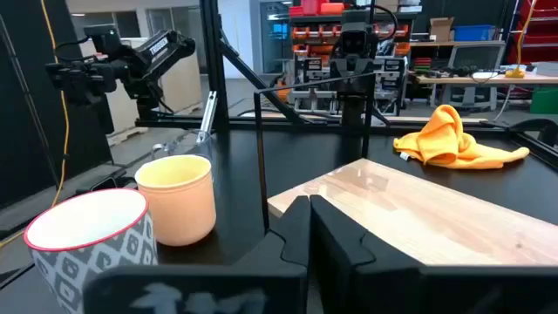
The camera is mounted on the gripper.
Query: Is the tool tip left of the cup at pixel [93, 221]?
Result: nope
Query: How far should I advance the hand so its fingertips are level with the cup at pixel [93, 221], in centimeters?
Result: 11 cm
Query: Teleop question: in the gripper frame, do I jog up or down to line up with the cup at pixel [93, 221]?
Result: down
